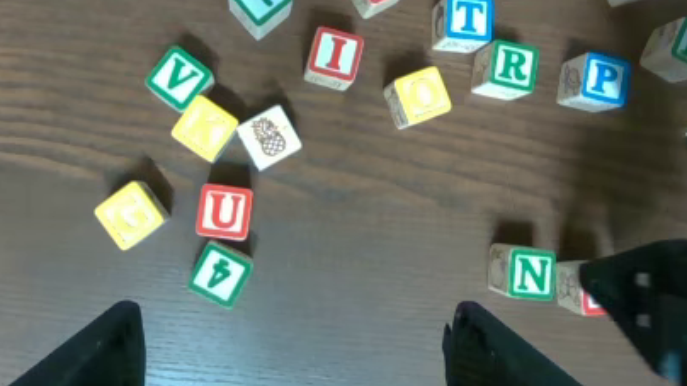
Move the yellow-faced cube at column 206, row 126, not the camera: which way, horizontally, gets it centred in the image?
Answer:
Right.
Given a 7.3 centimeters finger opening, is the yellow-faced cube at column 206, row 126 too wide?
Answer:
No.
